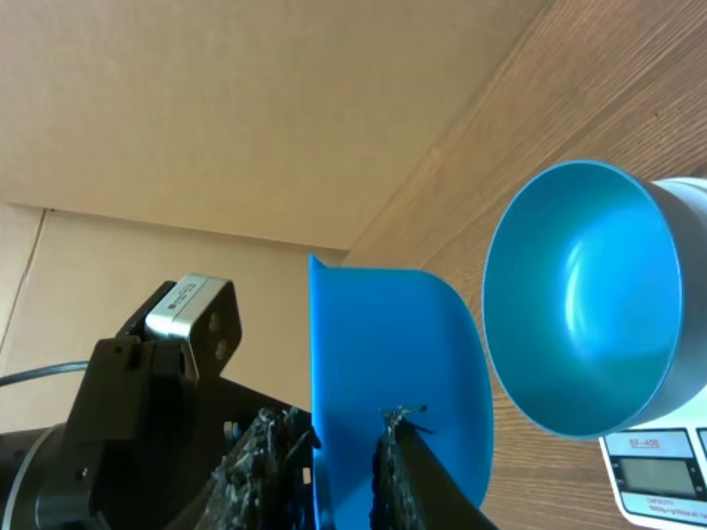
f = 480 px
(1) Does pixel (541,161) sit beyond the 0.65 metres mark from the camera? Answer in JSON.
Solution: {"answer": false}
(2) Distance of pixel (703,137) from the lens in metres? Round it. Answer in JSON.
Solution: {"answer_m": 0.32}
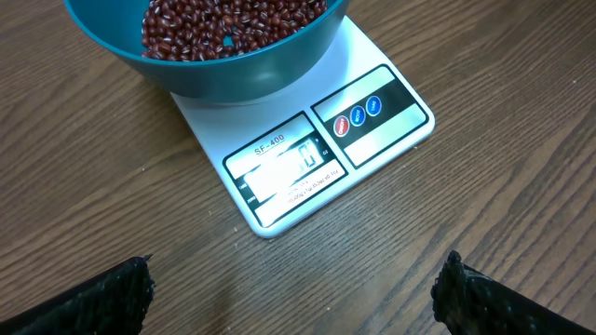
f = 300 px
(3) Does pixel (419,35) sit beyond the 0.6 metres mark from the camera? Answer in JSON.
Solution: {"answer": false}
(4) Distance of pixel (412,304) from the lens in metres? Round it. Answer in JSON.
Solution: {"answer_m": 0.19}
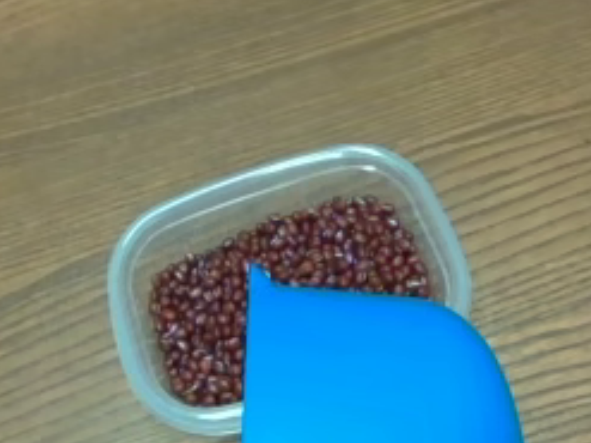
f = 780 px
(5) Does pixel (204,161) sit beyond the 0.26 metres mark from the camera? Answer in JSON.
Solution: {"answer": true}
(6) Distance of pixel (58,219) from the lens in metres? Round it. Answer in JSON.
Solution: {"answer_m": 0.46}
